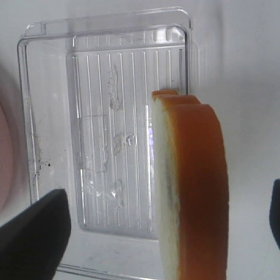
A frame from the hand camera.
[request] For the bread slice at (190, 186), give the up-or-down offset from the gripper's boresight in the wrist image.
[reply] up 1.3 cm
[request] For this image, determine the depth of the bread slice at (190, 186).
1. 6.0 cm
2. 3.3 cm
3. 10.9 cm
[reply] 3.
